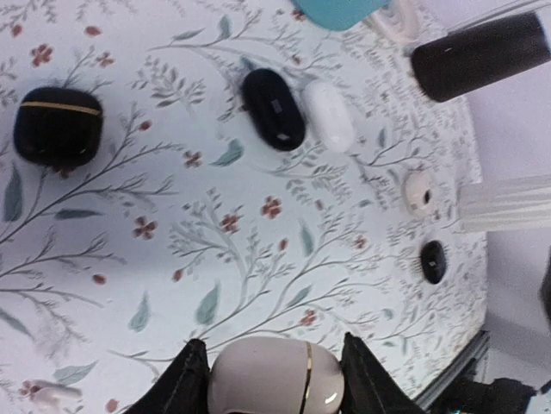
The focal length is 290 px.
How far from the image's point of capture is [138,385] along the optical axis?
0.15 meters

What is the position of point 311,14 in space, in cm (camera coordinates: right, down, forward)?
(3.8, -18.9, 25.1)

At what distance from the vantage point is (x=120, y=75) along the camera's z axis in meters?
0.16

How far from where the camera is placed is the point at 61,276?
5.29 inches

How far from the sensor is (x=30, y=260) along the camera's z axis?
0.12 meters

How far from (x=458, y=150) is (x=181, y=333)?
1.675 ft

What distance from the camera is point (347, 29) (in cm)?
30.1

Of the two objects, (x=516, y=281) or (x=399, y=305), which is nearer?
(x=399, y=305)

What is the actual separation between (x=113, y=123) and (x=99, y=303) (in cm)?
10.9

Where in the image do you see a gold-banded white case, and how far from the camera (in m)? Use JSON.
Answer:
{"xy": [275, 379], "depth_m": 0.076}

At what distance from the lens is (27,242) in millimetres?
125

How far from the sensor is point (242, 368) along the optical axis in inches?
3.05

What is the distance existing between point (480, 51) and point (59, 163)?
46.4cm

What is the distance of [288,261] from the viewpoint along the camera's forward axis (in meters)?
0.22

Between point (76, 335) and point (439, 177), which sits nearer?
point (76, 335)

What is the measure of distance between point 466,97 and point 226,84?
0.59m

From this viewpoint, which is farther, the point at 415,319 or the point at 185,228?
the point at 415,319

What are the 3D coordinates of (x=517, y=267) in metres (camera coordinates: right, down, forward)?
(0.534, 0.141, 0.475)
